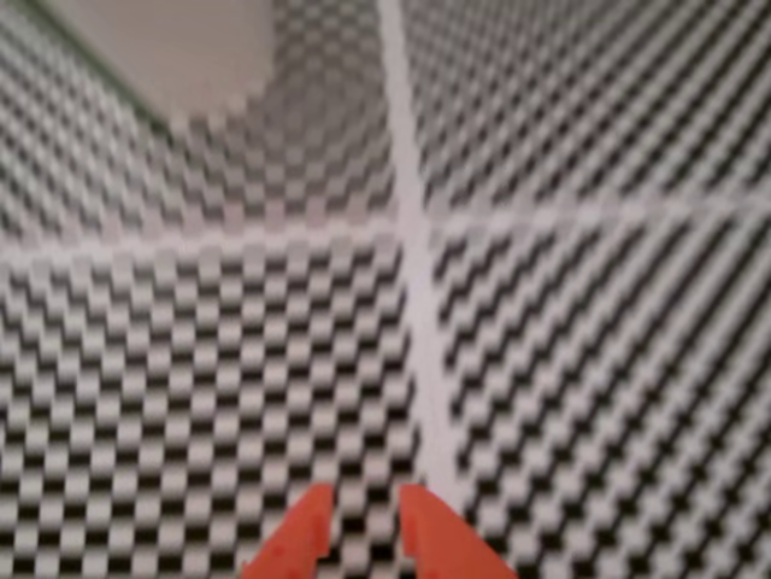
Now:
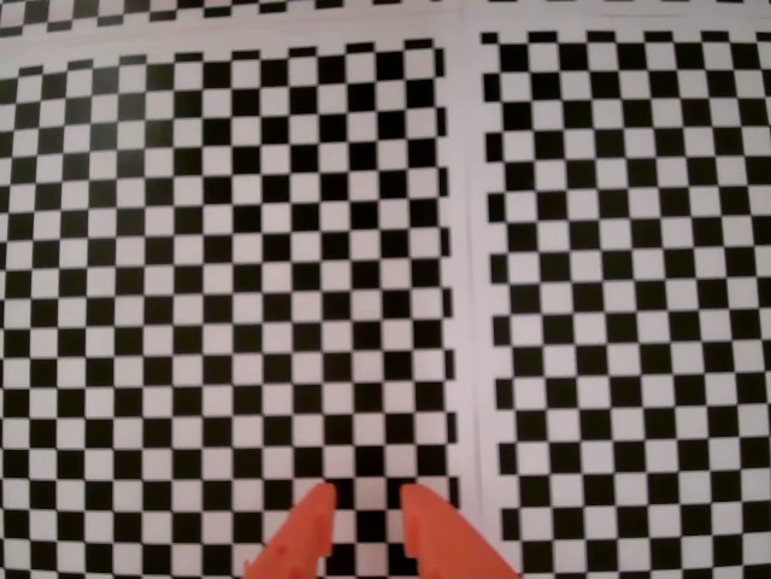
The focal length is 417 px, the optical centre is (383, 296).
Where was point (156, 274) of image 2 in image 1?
[174, 423]
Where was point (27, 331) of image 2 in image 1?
[61, 476]
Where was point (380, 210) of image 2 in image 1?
[359, 361]
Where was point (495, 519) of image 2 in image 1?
out of view
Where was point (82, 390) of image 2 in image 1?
[105, 529]
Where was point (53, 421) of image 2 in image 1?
[78, 558]
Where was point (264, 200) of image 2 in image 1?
[266, 357]
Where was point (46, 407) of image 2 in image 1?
[73, 545]
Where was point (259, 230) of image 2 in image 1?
[261, 382]
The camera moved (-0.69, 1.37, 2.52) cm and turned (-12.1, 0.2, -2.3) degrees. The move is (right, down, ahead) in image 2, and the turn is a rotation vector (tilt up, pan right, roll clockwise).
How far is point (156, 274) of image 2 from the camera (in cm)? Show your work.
In image 1: (174, 423)
Lens distortion: small
With the camera's turn undone = (174, 423) rotated by (12.1, -0.2, 2.3) degrees = (177, 323)
Shift in y = 323 - 274 = 49 px
Pixels from centre = 323 - 296 = 27 px
Depth = (focal length · move down - pixels from centre · move ahead) / shift = (417 · 1.37 - 27 · 2.52) / 49 = (571.29 - 68.04) / 49 = 503.25 / 49 = 10.3 cm
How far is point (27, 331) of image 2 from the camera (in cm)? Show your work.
In image 1: (61, 476)
Lens distortion: small
With the camera's turn undone = (61, 476) rotated by (12.1, -0.2, 2.3) degrees = (74, 367)
Shift in x = 74 - 27 = 47 px
Pixels from centre = 74 - 383 = -309 px
Depth = (focal length · move right - pixels from centre · move ahead) / shift = (417 · (-0.69) - (-309) · 2.52) / 47 = (-287.73 - (-778.68)) / 47 = 490.95 / 47 = 10.4 cm
